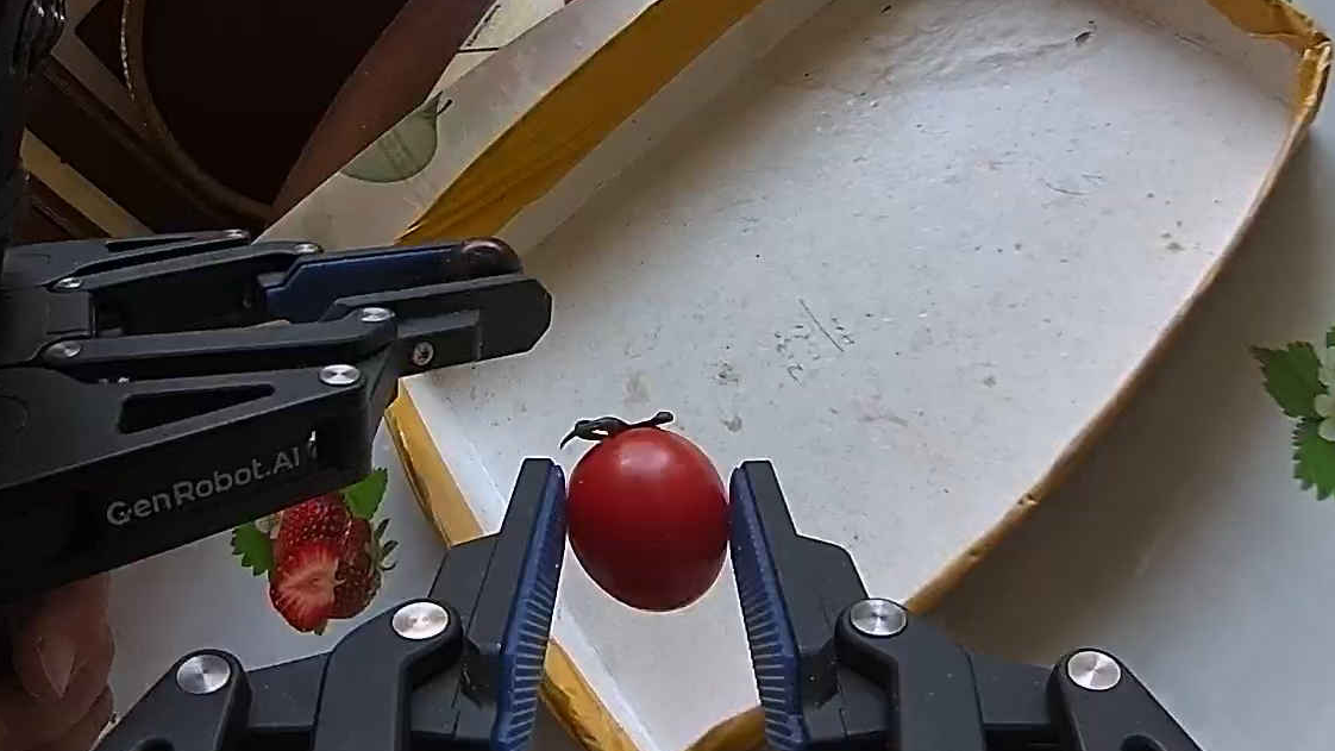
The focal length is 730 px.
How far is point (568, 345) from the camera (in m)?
0.245
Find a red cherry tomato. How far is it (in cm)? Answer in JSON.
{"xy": [645, 507], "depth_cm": 11.7}
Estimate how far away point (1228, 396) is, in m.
0.153
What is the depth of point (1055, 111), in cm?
21.5
